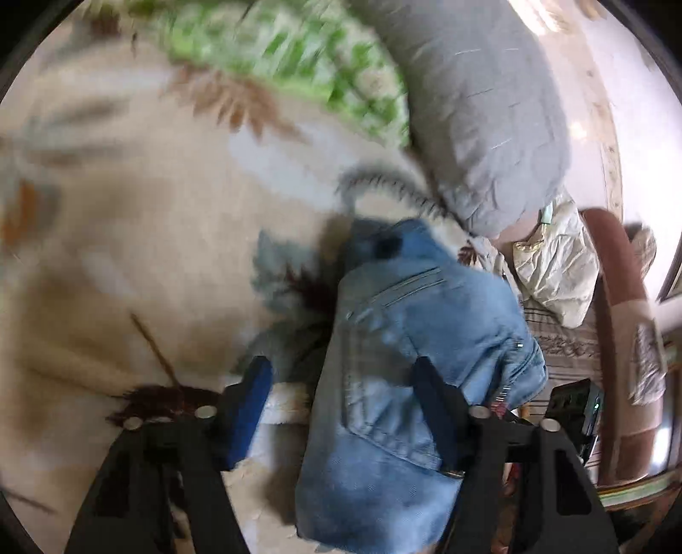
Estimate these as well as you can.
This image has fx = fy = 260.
camera depth of the light blue jeans near (409, 362): 0.13 m
nearer of the point at (232, 108) and the point at (218, 397): The point at (218, 397)
farther from viewpoint the point at (286, 375) vs the point at (341, 419): The point at (286, 375)
depth to the leaf-patterned blanket near (128, 256): 0.09 m
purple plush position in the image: Not in the image
